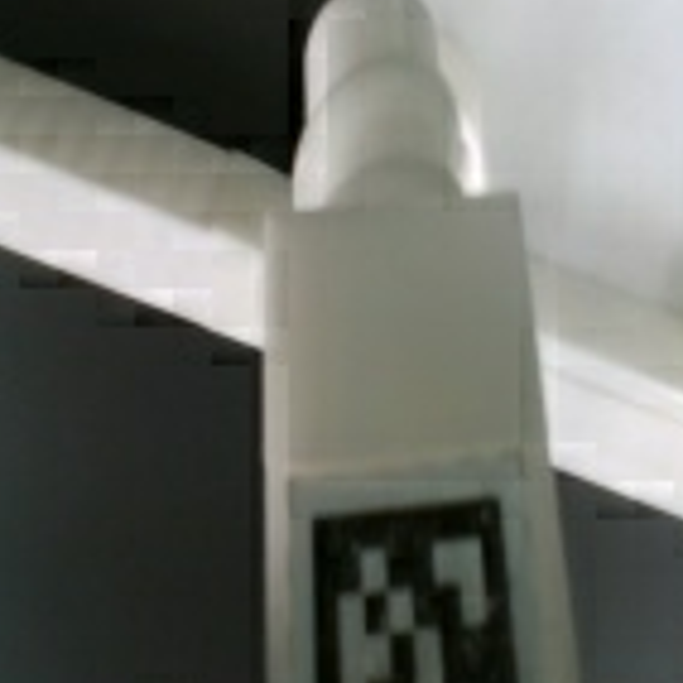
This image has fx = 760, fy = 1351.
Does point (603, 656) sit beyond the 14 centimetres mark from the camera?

yes

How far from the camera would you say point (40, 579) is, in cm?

33.5 centimetres

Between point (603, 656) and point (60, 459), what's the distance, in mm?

228 millimetres

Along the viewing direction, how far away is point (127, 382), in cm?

29.4 centimetres

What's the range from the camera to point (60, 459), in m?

0.310 metres

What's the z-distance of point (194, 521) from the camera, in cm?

31.4 centimetres

